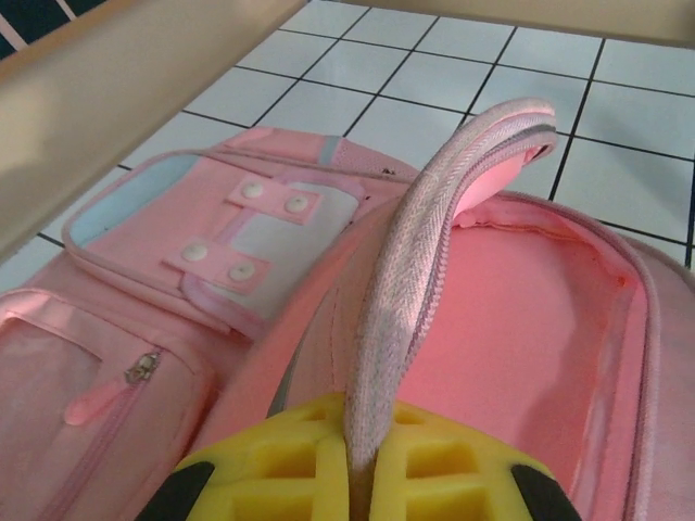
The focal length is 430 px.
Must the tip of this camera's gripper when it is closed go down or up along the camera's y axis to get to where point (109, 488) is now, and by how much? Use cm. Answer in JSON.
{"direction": "down", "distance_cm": 6.6}

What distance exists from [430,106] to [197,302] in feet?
1.082

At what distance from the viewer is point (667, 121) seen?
1.306ft

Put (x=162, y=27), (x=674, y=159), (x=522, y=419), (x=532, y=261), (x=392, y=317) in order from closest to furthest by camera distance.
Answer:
(x=392, y=317)
(x=522, y=419)
(x=532, y=261)
(x=674, y=159)
(x=162, y=27)

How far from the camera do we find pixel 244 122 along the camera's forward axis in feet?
1.516

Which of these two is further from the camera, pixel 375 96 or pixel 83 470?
pixel 375 96

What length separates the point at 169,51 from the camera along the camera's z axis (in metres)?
0.483

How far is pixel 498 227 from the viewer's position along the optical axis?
8.72 inches

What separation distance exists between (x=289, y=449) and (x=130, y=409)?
0.549 feet

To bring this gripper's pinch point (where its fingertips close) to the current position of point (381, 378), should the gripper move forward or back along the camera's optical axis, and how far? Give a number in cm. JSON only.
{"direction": "back", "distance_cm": 2.6}

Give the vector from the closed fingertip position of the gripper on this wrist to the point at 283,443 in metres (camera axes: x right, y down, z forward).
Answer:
(-0.011, -0.005, -0.024)

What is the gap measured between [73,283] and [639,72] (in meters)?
0.555

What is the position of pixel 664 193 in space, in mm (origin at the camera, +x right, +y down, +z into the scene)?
(259, -56, 346)

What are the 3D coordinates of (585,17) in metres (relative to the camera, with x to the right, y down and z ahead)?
(0.305, -0.311, 0.539)

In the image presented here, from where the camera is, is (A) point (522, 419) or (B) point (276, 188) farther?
(B) point (276, 188)

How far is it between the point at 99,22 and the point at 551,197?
447 millimetres

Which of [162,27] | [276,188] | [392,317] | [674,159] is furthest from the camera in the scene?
[162,27]

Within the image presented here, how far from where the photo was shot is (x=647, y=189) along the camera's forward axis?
1.149 feet

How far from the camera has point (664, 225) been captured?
0.328m

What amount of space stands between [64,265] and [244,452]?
0.259m

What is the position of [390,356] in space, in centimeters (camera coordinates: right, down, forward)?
(0.7, 1.5, 7.0)

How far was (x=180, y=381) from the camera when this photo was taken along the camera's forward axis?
8.15 inches

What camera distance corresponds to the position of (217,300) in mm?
233

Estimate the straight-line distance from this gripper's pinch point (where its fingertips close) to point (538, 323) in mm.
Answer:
133

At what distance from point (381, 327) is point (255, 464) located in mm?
29

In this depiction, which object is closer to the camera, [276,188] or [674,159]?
[276,188]

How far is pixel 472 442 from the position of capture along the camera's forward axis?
69 mm
